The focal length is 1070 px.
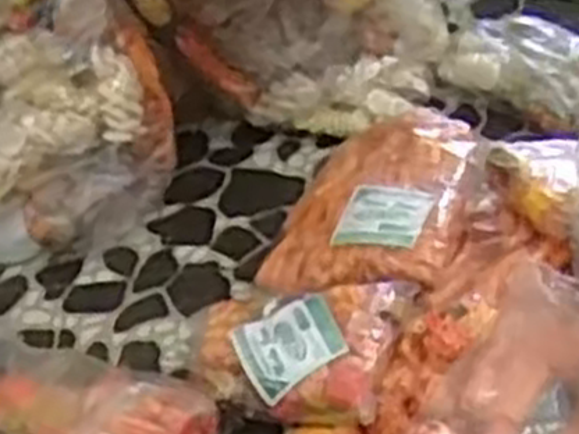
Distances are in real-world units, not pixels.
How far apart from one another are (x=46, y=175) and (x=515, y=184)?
18.67 inches

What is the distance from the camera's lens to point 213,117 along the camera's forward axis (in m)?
1.32

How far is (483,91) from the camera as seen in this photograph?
1.28m

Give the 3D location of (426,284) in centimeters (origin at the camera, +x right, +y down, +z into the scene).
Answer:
(12.6, 6.2, 98.0)

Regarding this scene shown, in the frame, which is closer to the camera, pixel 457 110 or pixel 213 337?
pixel 213 337

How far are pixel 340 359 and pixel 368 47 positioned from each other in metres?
0.46

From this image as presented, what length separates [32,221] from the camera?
116.6 centimetres

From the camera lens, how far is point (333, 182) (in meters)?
1.12

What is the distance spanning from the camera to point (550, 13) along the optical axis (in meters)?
1.35

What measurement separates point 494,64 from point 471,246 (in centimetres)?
33.9

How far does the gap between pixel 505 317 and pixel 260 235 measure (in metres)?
0.37

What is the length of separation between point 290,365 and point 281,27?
428 mm

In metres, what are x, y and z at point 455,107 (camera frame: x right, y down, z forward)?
(0.204, -0.135, 1.316)

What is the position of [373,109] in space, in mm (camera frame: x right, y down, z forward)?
(99, -126, 1267)

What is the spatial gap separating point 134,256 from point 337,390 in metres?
0.37

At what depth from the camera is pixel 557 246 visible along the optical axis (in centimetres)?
95.9

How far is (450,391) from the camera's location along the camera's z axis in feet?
2.89

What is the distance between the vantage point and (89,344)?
1.12 metres

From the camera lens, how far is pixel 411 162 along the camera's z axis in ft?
3.67

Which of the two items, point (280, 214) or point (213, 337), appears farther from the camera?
point (280, 214)
